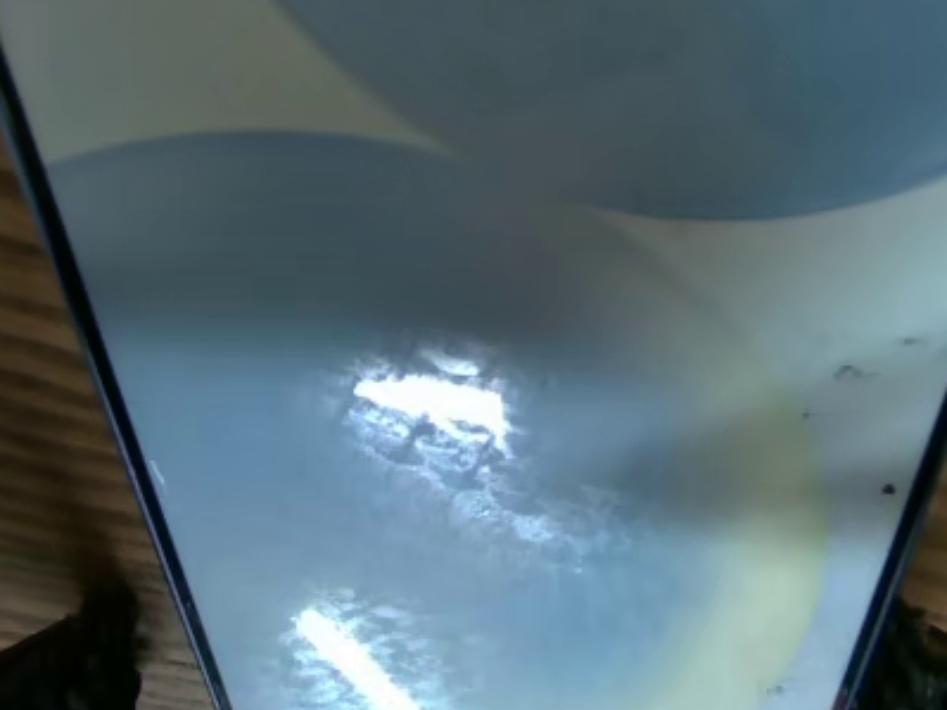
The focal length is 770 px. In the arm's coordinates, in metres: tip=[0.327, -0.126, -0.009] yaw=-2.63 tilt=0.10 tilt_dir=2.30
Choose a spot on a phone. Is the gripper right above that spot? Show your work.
Phone: pixel (535, 224)
Spot straight below the gripper: (499, 649)
Gap right in the picture ~ 0.002 m
Gap up in the picture ~ 0.057 m
Picture right, in the arm's axes = (cos(yaw), sin(yaw)) = (cos(-2.63), sin(-2.63)) = (-0.872, -0.490)
Picture up, in the arm's axes = (-sin(yaw), cos(yaw)) = (0.490, -0.872)
Move = gap right * picture right + gap up * picture up = 0.002 * (-0.872, -0.490) + 0.057 * (0.490, -0.872) = (0.026, -0.051) m
Goal = tip + move = (0.327, -0.126) + (0.026, -0.051) = (0.353, -0.177) m
Distance to move = sqrt(0.026**2 + (-0.051)**2) = 0.057 m
Lined up (within 0.02 m)? 0.057 >= 0.02, so no
